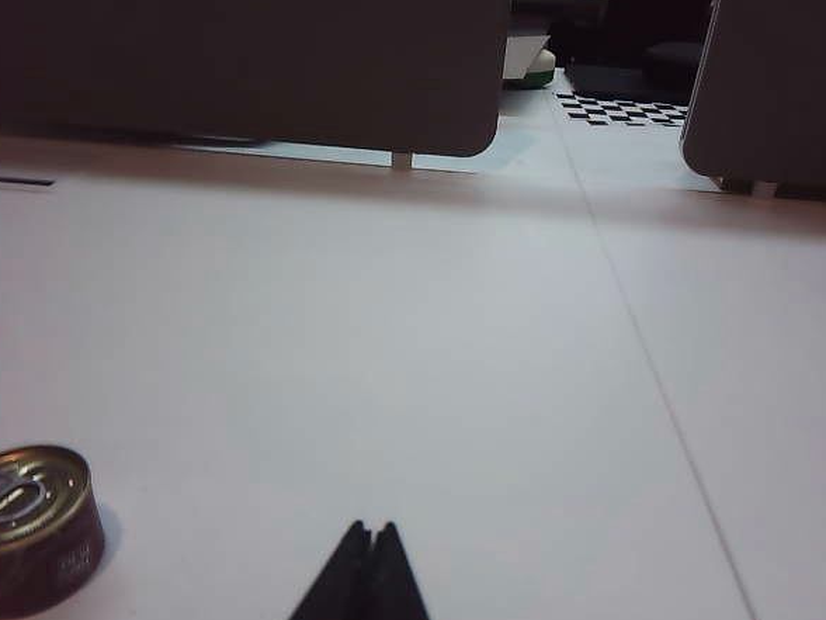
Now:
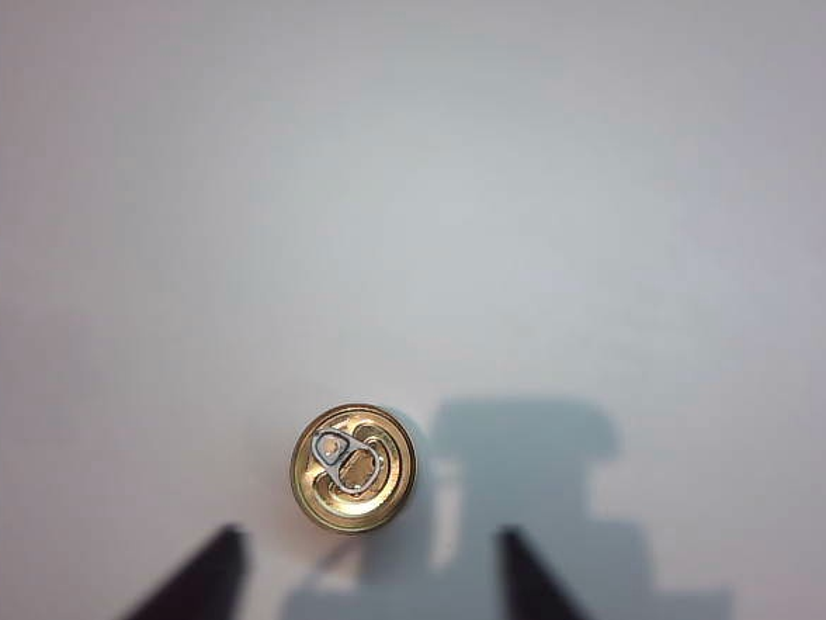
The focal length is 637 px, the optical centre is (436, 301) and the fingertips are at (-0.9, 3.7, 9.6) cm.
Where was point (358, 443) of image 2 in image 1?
[23, 480]
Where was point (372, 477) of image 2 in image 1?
[33, 506]
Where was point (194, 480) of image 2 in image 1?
out of view
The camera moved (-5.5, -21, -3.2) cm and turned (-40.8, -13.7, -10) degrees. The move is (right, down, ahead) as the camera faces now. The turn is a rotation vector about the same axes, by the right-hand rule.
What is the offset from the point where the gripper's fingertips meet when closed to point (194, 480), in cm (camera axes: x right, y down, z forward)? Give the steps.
In image 1: out of view, so can't triangulate
Depth ≈ 30.9 cm
Right of the camera = (x − centre x) × depth ÷ focal length = (194 − 436) × 30.9 ÷ 637 = -11.7 cm
Down from the camera = (y − centre y) × depth ÷ focal length = (480 − 301) × 30.9 ÷ 637 = 8.7 cm
From the fingertips = (right, down, depth) − fingertips = (-11.7, 8.7, 30.9) − (-0.9, 3.7, 9.6) = (-10.8, 5.0, 21.3) cm
Between the fingers? no
